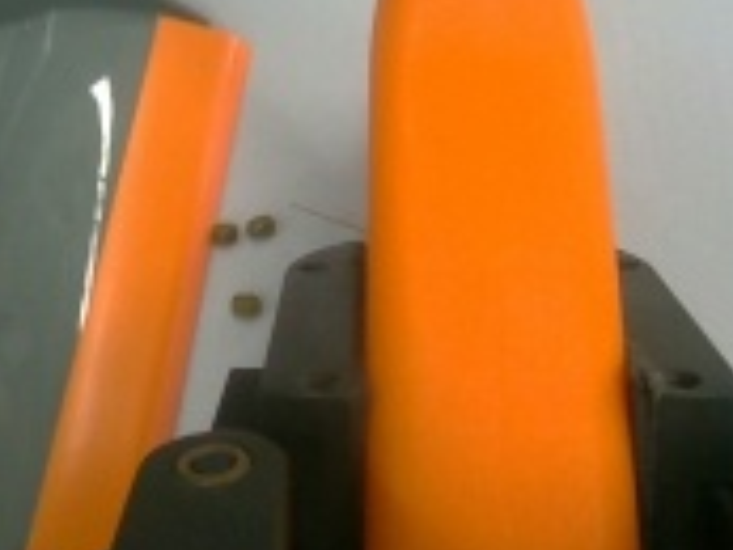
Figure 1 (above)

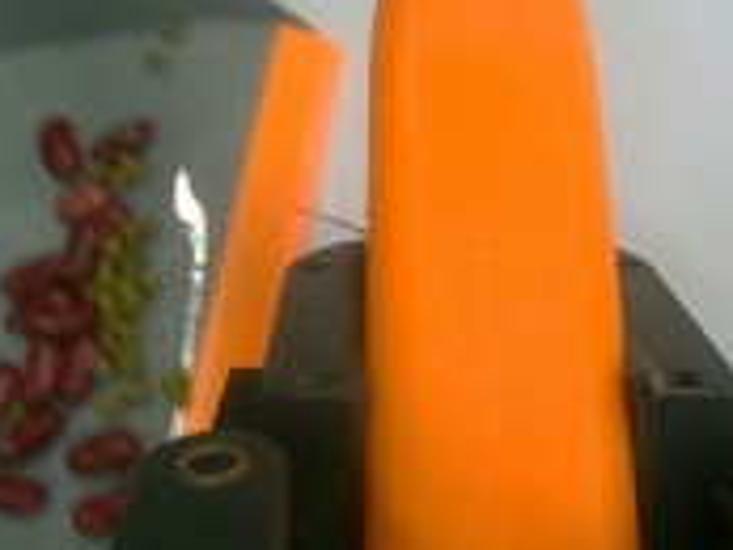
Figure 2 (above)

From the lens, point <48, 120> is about 219 millimetres away.
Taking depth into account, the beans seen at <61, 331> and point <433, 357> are 130 millimetres apart.
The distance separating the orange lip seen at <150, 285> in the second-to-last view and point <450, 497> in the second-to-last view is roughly 86 millimetres.
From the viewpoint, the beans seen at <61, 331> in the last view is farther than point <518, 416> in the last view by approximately 113 millimetres.
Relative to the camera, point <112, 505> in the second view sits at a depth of 184 millimetres.
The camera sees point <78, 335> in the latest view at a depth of 191 millimetres.
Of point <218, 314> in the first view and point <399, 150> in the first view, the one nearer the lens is point <399, 150> in the first view.
